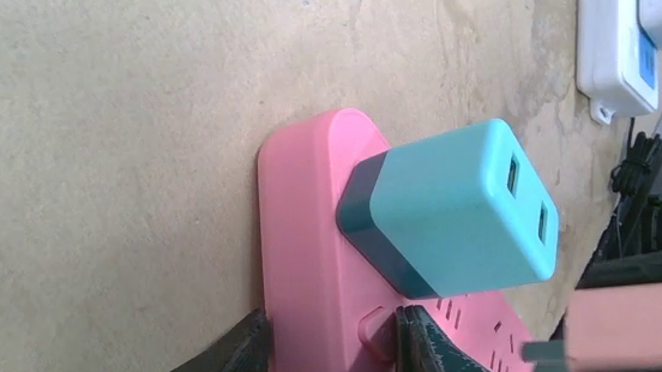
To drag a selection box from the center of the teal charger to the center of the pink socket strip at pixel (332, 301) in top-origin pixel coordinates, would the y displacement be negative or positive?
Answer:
positive
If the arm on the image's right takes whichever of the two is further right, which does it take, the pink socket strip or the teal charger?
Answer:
the teal charger
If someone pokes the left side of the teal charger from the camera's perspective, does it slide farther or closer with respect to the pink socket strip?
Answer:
farther
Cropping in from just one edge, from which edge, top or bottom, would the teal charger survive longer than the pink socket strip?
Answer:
bottom
